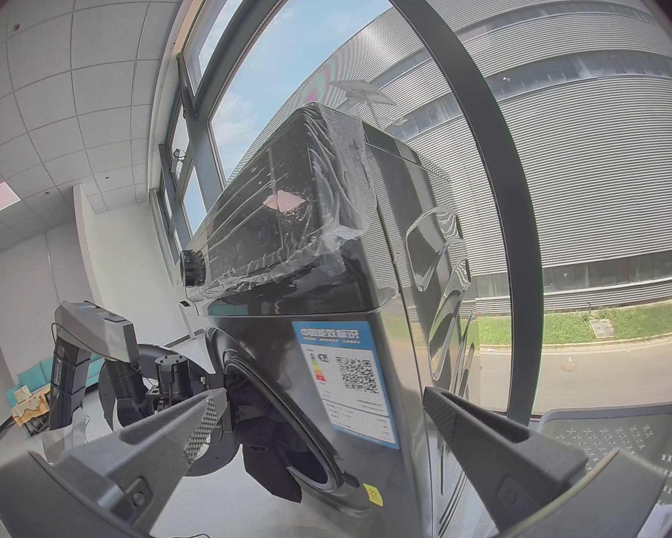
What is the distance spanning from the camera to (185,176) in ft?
6.81

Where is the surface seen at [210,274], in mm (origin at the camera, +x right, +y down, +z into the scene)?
(-145, 5, 224)

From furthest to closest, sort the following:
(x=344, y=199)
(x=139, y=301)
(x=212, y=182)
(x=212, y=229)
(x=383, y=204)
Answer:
(x=139, y=301) > (x=212, y=182) > (x=212, y=229) > (x=383, y=204) > (x=344, y=199)

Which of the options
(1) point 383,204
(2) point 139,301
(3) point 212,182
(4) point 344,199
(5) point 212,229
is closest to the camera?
(4) point 344,199

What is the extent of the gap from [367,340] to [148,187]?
5041 millimetres

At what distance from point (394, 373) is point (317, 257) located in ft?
0.27

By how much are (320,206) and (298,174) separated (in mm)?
25

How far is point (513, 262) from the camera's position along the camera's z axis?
355 mm

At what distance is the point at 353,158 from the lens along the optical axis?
0.373 feet

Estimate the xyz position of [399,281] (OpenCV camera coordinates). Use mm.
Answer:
(40, 8, 133)

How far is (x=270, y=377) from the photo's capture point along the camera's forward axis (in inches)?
9.14

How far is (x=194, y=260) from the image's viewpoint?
27.5 centimetres

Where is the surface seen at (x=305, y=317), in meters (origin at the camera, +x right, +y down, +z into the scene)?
(-0.021, 0.034, 0.145)

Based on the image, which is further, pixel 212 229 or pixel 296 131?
pixel 212 229

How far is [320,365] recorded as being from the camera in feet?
0.50

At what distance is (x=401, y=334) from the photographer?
12.7 centimetres

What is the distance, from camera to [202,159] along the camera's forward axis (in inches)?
54.77

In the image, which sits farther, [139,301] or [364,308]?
[139,301]

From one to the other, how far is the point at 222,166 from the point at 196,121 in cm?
55.0

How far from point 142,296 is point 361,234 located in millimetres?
4688

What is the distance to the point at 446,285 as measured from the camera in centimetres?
22.4

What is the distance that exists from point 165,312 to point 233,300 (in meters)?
4.47

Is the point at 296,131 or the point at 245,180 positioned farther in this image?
the point at 245,180
